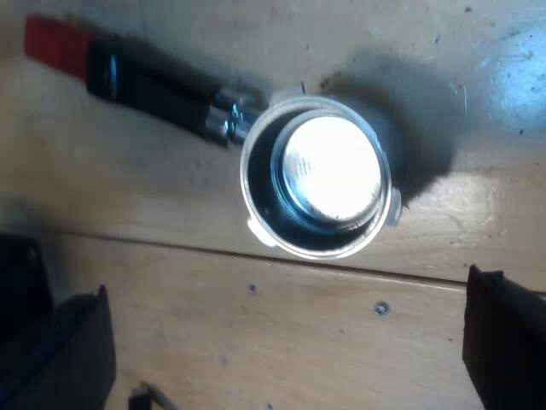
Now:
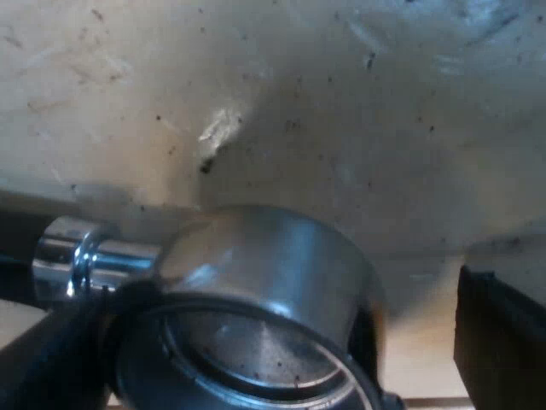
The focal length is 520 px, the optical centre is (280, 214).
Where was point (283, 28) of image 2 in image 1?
[396, 10]
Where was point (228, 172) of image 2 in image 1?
[335, 89]
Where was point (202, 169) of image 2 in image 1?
[321, 85]
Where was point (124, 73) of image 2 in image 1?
[298, 16]
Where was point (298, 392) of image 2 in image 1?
[333, 223]
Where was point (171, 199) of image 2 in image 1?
hidden
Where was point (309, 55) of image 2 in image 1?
[405, 28]
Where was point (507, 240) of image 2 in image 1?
[485, 168]
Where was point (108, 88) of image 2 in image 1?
[285, 22]
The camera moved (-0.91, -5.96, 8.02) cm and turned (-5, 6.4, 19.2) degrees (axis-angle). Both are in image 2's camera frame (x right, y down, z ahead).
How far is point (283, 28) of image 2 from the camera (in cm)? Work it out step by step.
In image 1: (396, 10)
Lens distortion: small
Corrected for the turn = (396, 10) rotated by (5, -6.4, -19.2) degrees = (258, -59)
Shift in y = -59 - 28 = -87 px
Pixels from centre = -59 - 214 = -273 px
Depth = (focal length * move down - pixels from centre * move ahead) / shift = (520 * (-5.96) - (-273) * 8.02) / (-87) = (-3099.2 - (-2189.46)) / (-87) = -909.74 / (-87) = 10.5 cm
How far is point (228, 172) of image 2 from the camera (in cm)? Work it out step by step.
In image 1: (335, 89)
Lens distortion: small
Corrected for the turn = (335, 89) rotated by (5, -6.4, -19.2) degrees = (226, 39)
Shift in y = 39 - 172 = -133 px
Pixels from centre = 39 - 214 = -175 px
Depth = (focal length * move down - pixels from centre * move ahead) / shift = (520 * (-5.96) - (-175) * 8.02) / (-133) = (-3099.2 - (-1403.5)) / (-133) = -1695.7 / (-133) = 12.7 cm
